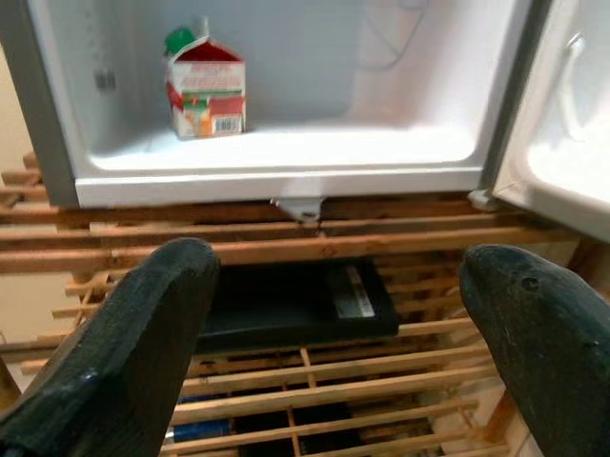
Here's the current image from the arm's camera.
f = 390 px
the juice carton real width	7.4 cm.
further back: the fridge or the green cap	The fridge.
